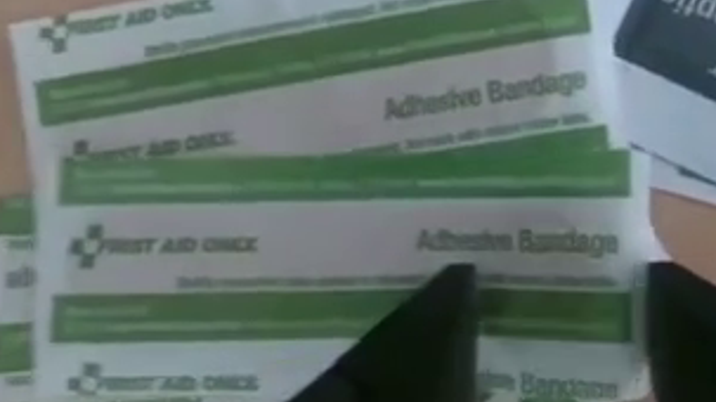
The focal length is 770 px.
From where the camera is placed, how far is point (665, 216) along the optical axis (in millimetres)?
81

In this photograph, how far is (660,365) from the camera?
0.293 ft

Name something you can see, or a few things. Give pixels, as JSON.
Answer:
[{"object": "green-striped bandage strips", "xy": [329, 173]}]

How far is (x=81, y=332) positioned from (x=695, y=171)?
71 millimetres

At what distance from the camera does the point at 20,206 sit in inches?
3.78

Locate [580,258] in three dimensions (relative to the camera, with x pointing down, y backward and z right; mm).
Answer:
(6, -82, 25)

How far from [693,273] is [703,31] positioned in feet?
0.097

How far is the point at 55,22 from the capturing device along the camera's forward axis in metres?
0.095

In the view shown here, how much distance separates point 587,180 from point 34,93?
6.4 centimetres

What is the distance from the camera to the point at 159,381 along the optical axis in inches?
3.59

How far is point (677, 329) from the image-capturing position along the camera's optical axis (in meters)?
0.084

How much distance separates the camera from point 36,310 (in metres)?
0.095

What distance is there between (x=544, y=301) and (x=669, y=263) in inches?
0.70

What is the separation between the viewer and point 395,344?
80 millimetres

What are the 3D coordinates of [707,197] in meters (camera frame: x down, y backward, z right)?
(0.000, -0.079, 0.038)
